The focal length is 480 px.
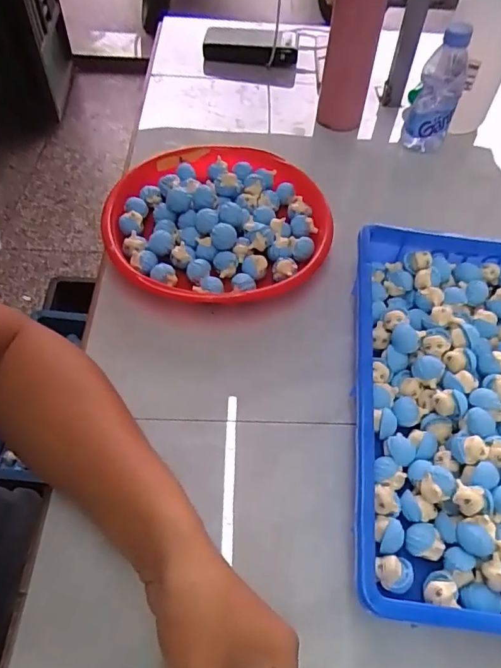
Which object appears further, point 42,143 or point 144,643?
point 42,143

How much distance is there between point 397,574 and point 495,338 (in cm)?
24.4

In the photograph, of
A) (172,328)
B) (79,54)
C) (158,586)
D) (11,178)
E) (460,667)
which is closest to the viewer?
(158,586)

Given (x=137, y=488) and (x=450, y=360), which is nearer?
(x=137, y=488)

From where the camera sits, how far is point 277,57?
75.0 centimetres

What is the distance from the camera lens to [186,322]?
0.488 metres

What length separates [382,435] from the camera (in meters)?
0.417

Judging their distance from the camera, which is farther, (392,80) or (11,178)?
(11,178)

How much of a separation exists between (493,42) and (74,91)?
5.728 ft

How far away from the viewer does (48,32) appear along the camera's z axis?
160.1 centimetres

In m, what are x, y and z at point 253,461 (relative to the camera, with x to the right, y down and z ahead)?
(0.003, 0.113, 0.424)

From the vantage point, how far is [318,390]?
18.01 inches

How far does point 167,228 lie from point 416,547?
39.5 cm

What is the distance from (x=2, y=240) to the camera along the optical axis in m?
1.499

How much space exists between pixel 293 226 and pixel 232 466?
28.8cm

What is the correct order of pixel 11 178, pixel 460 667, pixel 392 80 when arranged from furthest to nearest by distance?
pixel 11 178 → pixel 392 80 → pixel 460 667

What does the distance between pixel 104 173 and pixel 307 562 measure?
1.631 m

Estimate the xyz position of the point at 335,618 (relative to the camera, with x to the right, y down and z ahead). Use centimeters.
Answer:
(6.4, 21.5, 35.6)

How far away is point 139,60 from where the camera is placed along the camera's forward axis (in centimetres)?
205.5

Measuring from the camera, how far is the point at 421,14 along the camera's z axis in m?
0.683

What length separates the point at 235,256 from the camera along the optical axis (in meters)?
0.519

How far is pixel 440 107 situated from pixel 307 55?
28.1 centimetres

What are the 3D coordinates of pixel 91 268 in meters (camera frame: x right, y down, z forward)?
(-0.485, -0.200, 1.474)
